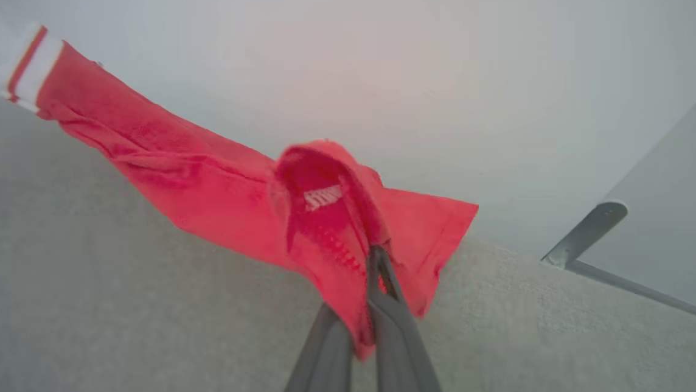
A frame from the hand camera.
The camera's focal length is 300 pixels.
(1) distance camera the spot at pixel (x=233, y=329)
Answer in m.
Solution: ~0.199m
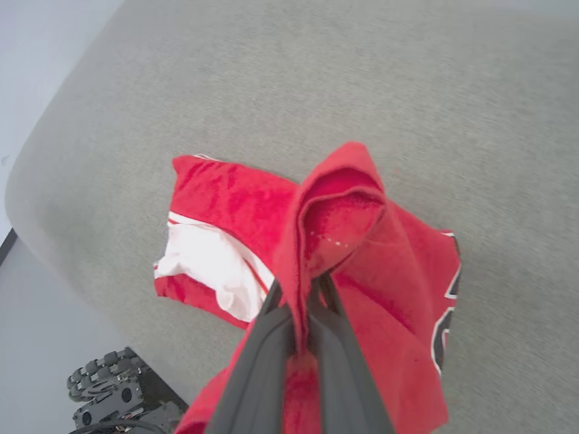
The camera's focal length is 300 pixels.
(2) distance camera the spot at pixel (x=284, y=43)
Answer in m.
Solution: ~0.336m
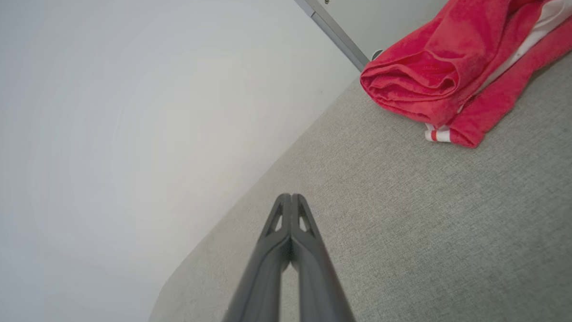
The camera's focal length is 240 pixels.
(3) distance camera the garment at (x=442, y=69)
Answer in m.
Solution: ~0.174m
